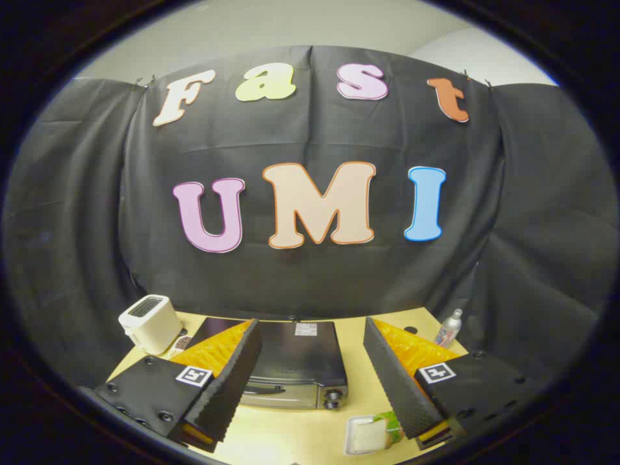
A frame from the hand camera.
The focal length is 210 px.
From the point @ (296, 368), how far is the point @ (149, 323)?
0.482 m

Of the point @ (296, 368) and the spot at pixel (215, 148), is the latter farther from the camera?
Yes

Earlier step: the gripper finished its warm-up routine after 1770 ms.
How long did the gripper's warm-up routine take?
The warm-up routine took 1770 ms.

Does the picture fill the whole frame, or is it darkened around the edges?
The corners are black because the fisheye view forms a rounded image.

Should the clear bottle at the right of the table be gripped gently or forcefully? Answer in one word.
Gently

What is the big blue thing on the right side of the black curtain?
A letter I

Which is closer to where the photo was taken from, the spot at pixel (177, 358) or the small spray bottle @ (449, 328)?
The spot at pixel (177, 358)

